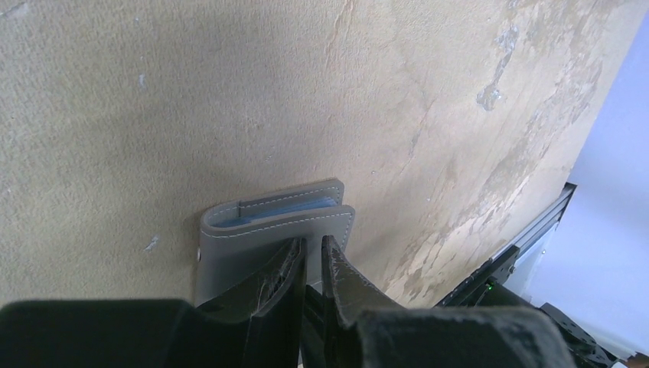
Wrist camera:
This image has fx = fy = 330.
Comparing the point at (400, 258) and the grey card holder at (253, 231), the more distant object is the point at (400, 258).
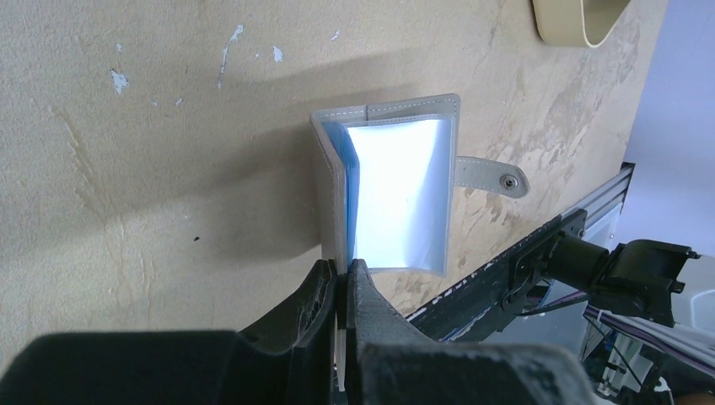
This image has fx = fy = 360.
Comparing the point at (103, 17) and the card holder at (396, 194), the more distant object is the card holder at (396, 194).
